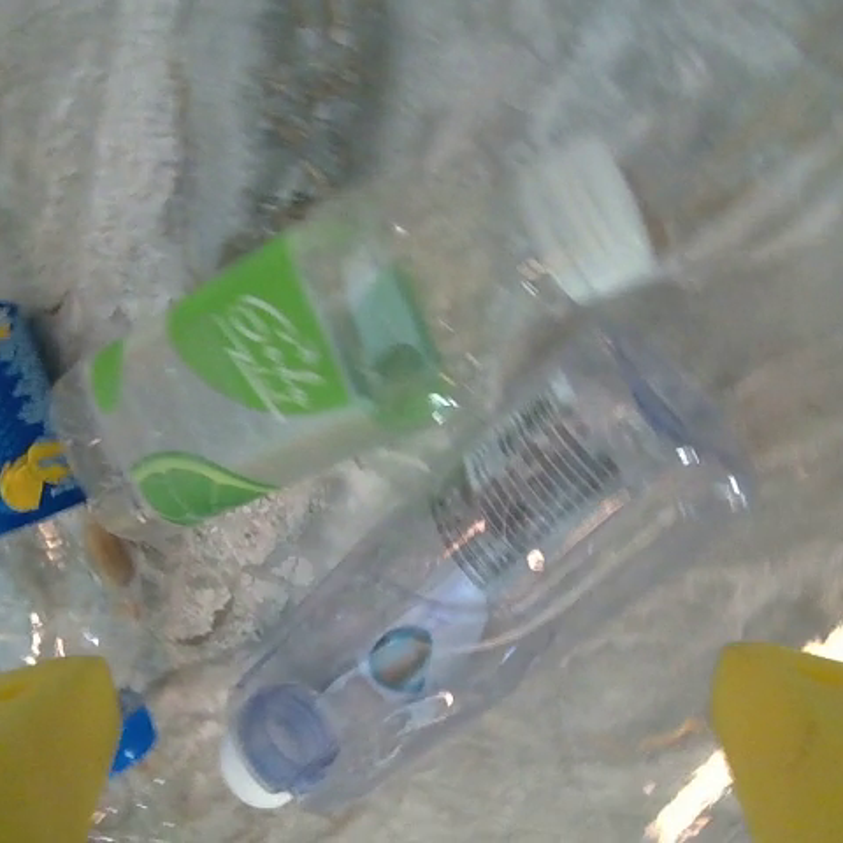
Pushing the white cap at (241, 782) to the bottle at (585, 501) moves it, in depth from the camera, closer
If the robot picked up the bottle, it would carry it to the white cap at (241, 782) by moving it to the left in the frame.
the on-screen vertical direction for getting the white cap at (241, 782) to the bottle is up
